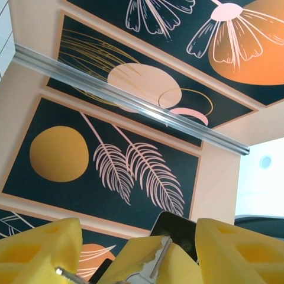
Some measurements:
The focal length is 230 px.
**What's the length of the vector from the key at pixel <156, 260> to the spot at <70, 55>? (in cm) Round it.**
71 centimeters

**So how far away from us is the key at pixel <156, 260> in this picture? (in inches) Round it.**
Close to 4 inches.

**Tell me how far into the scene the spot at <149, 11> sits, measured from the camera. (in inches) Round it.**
19 inches or so.

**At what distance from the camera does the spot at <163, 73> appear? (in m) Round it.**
It's roughly 0.68 meters from the lens.

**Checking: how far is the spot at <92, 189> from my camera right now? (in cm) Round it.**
74 centimeters, roughly.

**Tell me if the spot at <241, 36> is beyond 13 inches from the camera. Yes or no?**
yes

